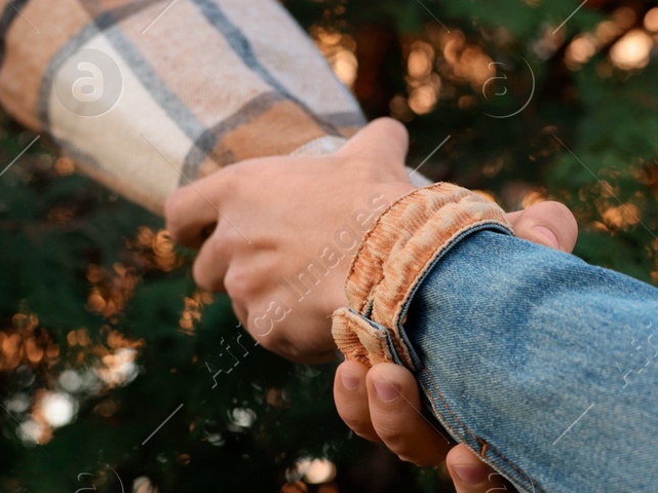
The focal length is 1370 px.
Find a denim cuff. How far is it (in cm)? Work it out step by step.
Pixel: (403, 267)
Edges: (343, 352), (461, 187)
Span in the image = sqrt((461 - 343)**2 + (352 - 187)**2) = 203 px
Real span ~ 8.5 cm
Distance = focal length * real span / span in the image = 1370 * 8.5 / 203 = 57.4 cm
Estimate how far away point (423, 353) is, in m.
0.56
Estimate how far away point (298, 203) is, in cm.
62.1
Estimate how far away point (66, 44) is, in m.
0.70
